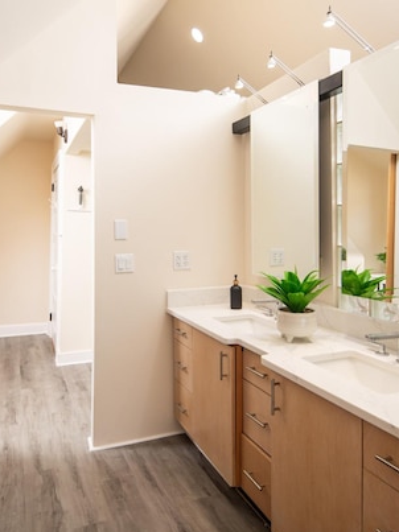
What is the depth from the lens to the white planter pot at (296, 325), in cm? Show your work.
Edges: (277, 325), (316, 325)
Physical size parallel to the image plane ≈ 16.5 cm
Size in the image = 316 - 277 = 39 px
Focal length ≈ 440 px
Depth = focal length × physical size / size in the image = 440 × 16.5 / 39 = 186.2 cm
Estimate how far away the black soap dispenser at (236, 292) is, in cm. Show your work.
Edges: (235, 274), (236, 309)
Physical size parallel to the image plane ≈ 21.2 cm
Size in the image = √((236 - 235)² + (309 - 274)²) = 35 px
Depth = focal length × physical size / size in the image = 440 × 21.2 / 35 = 266.5 cm
